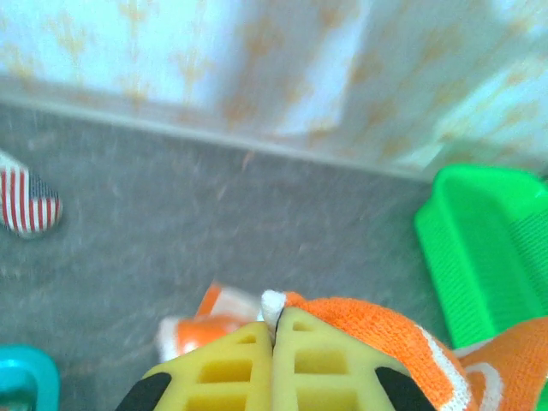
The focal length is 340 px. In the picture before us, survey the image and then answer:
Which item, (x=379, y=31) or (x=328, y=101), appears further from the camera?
(x=328, y=101)

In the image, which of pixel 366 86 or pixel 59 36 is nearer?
pixel 59 36

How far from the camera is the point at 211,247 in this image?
43.8 centimetres

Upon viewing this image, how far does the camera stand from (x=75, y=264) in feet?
1.243

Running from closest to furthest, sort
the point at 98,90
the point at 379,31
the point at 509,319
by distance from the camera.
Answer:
the point at 379,31, the point at 98,90, the point at 509,319

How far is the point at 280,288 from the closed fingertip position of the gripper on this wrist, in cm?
35.9

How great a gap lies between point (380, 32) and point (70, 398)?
0.517 metres

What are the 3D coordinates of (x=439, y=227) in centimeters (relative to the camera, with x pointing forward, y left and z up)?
(48.6, -24.6, -3.0)

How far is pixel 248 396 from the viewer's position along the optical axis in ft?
0.187

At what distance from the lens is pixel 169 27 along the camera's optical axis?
0.388m

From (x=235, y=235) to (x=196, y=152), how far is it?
137mm

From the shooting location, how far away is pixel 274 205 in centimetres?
49.6

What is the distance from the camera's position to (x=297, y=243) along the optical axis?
0.481m

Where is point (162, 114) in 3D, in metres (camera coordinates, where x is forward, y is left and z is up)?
(0.503, 0.161, 0.138)

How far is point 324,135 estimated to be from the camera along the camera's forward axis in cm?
56.2

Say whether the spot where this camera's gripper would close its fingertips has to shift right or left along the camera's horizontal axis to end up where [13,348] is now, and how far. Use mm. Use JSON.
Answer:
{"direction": "left", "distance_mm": 191}

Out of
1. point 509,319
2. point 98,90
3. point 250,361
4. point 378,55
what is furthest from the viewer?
point 509,319

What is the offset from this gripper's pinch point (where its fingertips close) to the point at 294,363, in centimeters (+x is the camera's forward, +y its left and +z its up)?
(-2.5, -0.4, 0.3)

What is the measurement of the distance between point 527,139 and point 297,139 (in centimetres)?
40.1

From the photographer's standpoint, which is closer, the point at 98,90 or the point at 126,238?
the point at 126,238

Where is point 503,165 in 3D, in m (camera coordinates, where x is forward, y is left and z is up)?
(0.649, -0.455, 0.079)

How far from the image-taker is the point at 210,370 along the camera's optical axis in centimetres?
7.1

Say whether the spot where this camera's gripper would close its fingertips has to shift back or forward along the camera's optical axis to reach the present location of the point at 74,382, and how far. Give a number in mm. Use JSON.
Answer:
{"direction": "forward", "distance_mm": 240}

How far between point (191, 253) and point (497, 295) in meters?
0.496

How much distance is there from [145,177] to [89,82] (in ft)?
0.502

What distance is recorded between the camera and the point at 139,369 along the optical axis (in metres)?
0.355

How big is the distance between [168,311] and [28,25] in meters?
0.365
